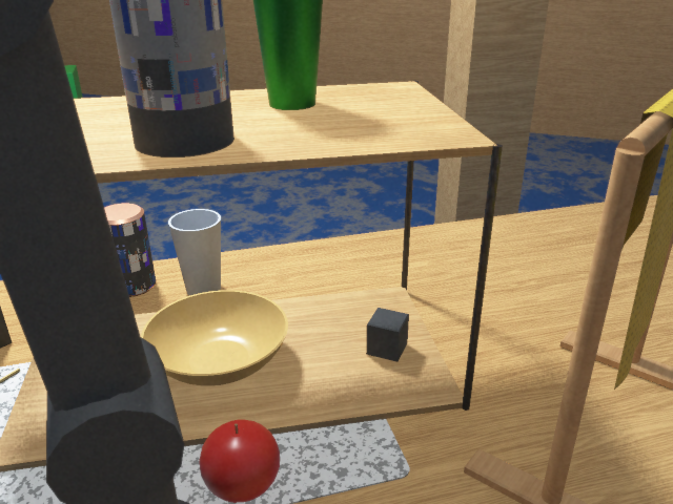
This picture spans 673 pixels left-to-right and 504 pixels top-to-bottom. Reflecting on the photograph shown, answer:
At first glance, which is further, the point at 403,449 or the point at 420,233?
the point at 420,233

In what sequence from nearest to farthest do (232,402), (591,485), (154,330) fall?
(591,485) → (232,402) → (154,330)

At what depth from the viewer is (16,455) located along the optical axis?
0.614 meters

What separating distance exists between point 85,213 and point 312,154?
0.746 feet

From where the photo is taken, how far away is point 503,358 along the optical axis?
0.759 metres

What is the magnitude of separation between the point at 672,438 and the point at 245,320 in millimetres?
498

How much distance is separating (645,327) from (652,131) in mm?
277

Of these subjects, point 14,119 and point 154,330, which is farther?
point 154,330

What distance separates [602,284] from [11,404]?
62.5 centimetres

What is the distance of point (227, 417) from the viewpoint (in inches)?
25.93

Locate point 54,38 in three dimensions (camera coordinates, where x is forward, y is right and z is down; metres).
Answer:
(0.306, -0.140, -0.106)

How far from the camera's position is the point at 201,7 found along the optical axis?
18.67 inches

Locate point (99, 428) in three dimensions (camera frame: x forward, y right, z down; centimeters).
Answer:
(37.1, -14.2, 10.6)

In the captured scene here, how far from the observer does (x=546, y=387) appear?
711 mm

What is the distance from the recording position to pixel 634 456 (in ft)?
2.036

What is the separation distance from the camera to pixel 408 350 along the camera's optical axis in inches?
29.87

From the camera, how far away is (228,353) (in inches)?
29.50

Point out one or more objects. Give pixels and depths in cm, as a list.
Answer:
- can (131, 247): 85.3 cm
- block (387, 334): 72.4 cm
- bowl (217, 336): 77.8 cm
- cup (198, 249): 84.0 cm
